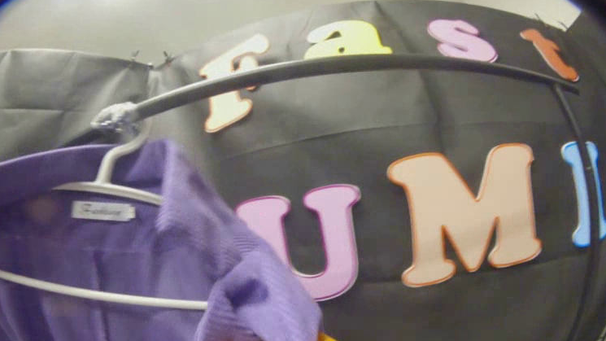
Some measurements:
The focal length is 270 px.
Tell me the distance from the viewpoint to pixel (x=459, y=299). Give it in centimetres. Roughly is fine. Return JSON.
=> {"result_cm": 41}
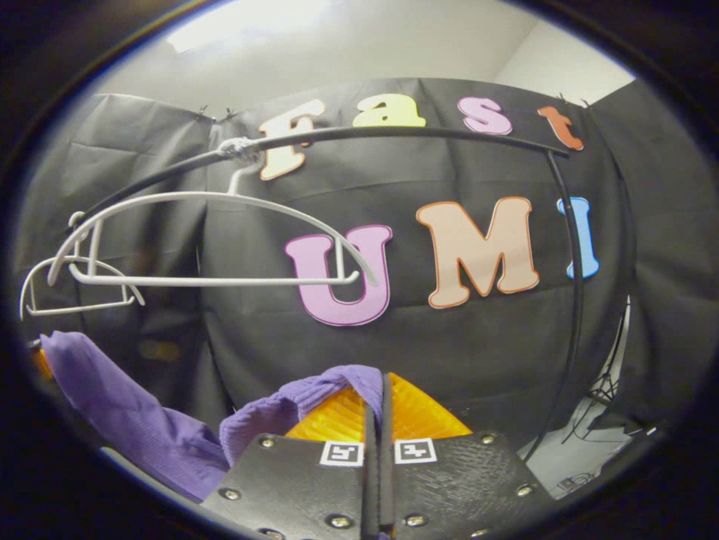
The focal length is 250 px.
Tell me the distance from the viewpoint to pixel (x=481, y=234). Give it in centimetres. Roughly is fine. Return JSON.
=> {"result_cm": 57}
